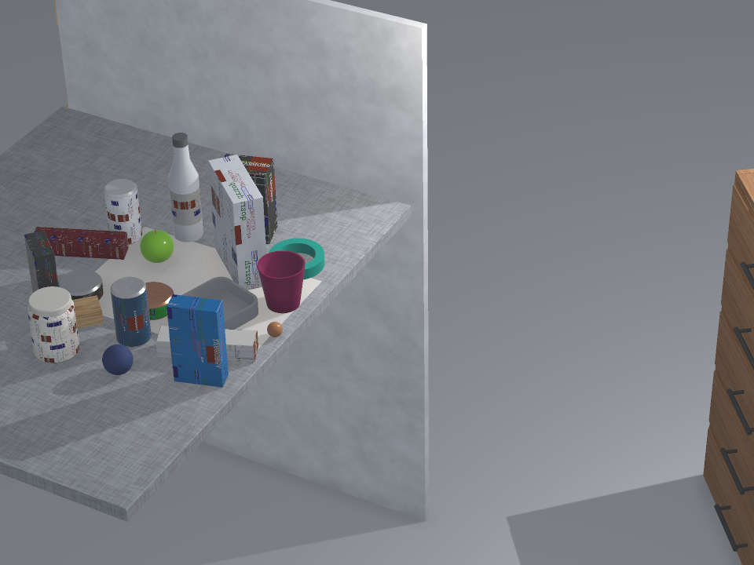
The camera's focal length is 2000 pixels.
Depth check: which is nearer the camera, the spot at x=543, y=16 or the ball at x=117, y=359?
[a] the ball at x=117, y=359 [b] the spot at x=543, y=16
a
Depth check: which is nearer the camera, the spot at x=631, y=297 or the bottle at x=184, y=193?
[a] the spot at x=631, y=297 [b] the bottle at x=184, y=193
b
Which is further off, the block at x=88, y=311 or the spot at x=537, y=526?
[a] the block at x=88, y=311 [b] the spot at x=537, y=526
b
